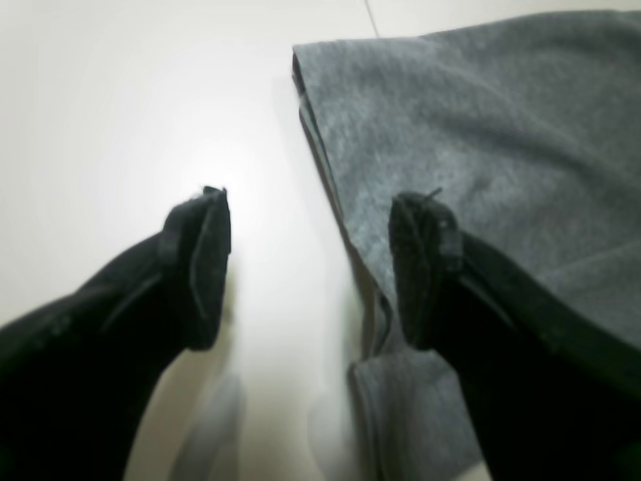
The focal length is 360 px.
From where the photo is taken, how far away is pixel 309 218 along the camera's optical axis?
0.667 feet

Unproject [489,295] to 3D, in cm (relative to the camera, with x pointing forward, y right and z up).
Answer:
(6.7, 3.1, -1.0)

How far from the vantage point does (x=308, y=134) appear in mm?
210

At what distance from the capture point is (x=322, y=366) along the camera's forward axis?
0.193 metres

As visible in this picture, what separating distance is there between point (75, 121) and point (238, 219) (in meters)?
0.101

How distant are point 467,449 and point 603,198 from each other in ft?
0.572

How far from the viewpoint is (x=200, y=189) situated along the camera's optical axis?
0.196 metres

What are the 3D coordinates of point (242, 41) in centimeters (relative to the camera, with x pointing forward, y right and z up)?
(21.3, -4.6, 11.7)

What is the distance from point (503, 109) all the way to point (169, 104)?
19.2cm

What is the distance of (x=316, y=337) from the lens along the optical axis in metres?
0.194

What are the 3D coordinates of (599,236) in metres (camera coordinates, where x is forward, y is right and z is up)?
(0.229, 0.175, 0.003)

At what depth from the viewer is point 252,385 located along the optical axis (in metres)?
0.186

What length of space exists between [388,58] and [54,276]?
0.209m

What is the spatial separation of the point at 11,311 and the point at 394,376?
0.624 feet

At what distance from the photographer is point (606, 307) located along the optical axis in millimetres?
214

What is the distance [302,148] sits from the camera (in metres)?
0.208

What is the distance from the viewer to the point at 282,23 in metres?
0.219

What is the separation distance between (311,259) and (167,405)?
0.339ft
